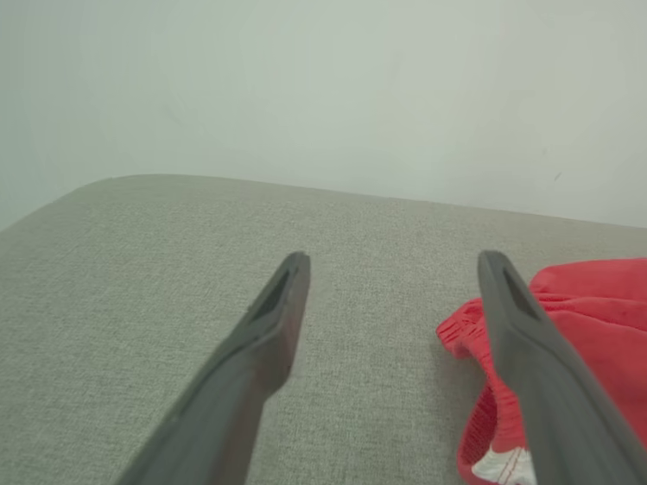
Prompt: What is the distance between the camera and the point at <58, 287>, in inches? Reply in plain English.
Response: The depth is 12.5 inches.

Prompt: What's the range from the camera to the point at <619, 179>, in inches? Reply in plain English.
Response: Close to 23.3 inches.

Prompt: What's the distance between the point at <619, 179> and the point at <558, 229>, in inches? Reply in plain English.
Response: They're about 11.3 inches apart.

Prompt: Distance from camera: which is greater, the point at <641, 373> or the point at <558, 229>? Reply in plain English.
Response: It's the point at <558, 229>.

Prompt: Distance from camera to the point at <9, 374>: does it exceed 18 inches?
Response: no

Prompt: How far is the point at <9, 374> from the point at <346, 169>, in inches? Reply in plain English.
Response: Around 19.4 inches, point to point.

Prompt: Depth of the point at <364, 172> from the viewer, in inches? Reply in plain English.
Response: About 25.6 inches.

